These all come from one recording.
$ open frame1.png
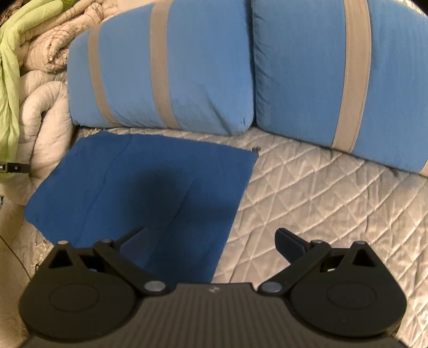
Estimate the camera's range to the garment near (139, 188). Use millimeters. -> 332 mm
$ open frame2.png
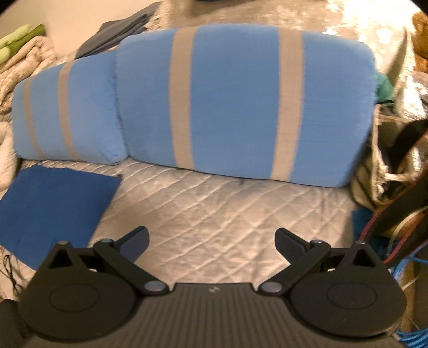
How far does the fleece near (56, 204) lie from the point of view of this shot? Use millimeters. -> 400 mm
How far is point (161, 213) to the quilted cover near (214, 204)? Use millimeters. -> 129 mm
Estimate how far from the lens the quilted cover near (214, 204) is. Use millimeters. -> 454 mm
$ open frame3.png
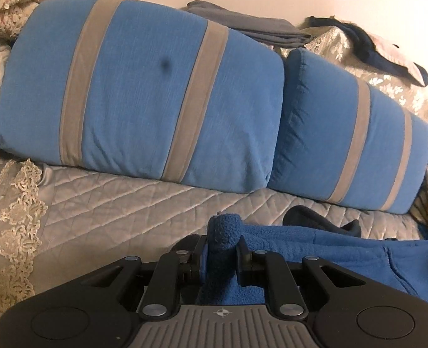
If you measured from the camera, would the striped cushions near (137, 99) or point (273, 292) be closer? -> point (273, 292)
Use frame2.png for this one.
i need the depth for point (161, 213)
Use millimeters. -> 460 mm
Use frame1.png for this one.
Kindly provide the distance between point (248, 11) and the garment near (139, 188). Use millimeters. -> 393 mm
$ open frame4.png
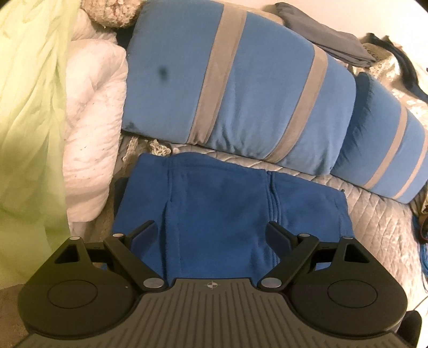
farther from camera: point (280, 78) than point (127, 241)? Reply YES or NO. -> YES
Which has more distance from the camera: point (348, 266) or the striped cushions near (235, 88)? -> the striped cushions near (235, 88)
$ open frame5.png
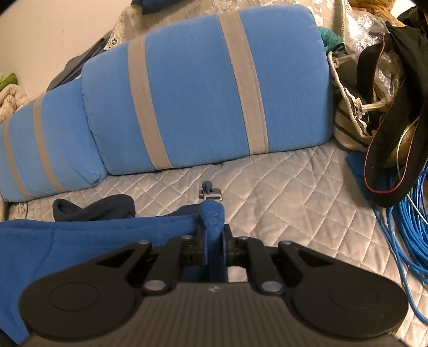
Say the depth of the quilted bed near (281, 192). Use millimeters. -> 346 mm
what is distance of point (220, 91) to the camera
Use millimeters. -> 372 mm
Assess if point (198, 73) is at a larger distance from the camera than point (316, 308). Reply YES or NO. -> YES
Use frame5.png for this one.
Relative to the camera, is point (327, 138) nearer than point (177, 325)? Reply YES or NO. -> NO
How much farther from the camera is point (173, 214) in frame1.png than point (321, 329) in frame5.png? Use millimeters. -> 258 mm
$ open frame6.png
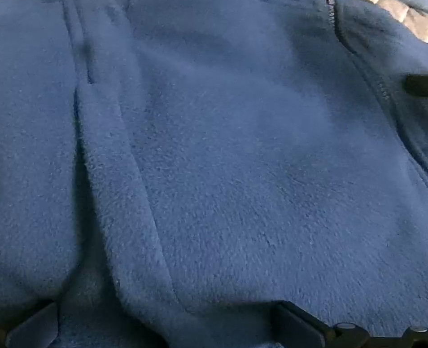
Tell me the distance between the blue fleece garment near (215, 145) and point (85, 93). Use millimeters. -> 62 mm
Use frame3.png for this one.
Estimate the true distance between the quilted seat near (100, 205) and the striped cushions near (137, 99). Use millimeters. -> 186 mm
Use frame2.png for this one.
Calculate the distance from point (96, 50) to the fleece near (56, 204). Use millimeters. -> 464 mm
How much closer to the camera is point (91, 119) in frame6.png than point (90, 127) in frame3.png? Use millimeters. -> 210 mm
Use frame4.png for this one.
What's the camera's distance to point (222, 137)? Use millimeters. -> 432 mm
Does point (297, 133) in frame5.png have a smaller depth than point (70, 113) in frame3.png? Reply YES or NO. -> NO
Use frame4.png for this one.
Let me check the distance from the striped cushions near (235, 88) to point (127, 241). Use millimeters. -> 347 mm
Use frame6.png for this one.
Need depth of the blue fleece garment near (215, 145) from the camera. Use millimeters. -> 144 mm
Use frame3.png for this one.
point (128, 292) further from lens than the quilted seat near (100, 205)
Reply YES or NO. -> NO
